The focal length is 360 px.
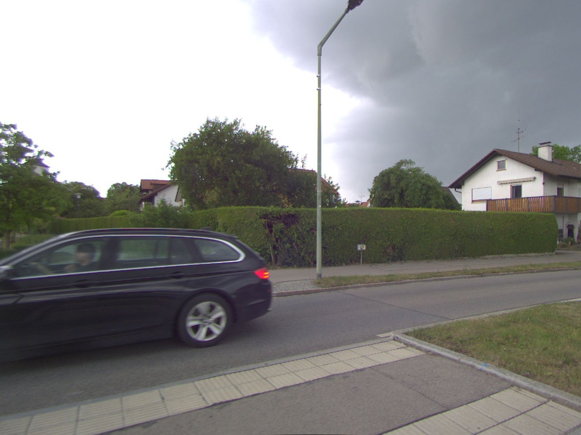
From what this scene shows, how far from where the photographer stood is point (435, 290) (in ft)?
26.3

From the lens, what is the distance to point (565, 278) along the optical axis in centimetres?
963

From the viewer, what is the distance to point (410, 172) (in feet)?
72.7

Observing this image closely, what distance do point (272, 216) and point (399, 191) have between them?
1458cm

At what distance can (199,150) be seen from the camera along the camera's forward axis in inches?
685

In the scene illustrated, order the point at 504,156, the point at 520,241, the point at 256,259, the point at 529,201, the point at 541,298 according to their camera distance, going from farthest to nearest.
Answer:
the point at 504,156, the point at 529,201, the point at 520,241, the point at 541,298, the point at 256,259

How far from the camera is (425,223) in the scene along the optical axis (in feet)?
46.6

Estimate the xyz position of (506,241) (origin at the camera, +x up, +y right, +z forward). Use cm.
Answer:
(-117, 1085, 1723)

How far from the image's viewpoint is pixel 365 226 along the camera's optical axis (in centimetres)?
1303

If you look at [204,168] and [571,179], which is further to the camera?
[571,179]

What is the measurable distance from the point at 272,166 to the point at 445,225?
8.66 m

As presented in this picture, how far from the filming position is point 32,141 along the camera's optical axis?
581 inches

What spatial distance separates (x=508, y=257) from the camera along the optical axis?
15.1 metres

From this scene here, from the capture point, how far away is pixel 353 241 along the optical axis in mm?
13011

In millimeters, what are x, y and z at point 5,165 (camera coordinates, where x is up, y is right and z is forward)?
(1838, -10350, 13834)

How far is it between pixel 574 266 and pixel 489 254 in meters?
3.71

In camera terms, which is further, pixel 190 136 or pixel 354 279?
pixel 190 136

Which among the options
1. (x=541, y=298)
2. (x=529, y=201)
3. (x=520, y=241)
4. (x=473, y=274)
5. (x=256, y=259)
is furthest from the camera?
(x=529, y=201)

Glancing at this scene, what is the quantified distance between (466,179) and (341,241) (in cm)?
2806

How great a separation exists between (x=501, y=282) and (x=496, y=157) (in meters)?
27.8

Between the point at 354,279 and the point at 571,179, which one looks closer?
the point at 354,279

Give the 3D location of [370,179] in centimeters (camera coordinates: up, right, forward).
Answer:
(236, 516, 2262)

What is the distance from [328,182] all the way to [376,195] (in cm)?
688
